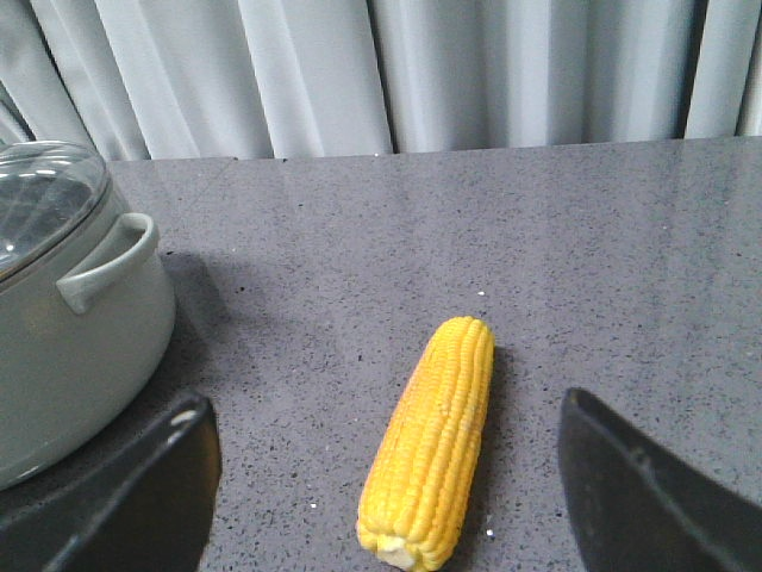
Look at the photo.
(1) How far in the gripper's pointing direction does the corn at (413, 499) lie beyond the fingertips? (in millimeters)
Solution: 115 millimeters.
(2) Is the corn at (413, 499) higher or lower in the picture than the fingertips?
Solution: Lower.
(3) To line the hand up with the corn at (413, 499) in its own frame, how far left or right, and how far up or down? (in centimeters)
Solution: Right by 1.4 centimeters, down by 11.9 centimeters.
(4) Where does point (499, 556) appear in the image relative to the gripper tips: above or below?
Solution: Below.
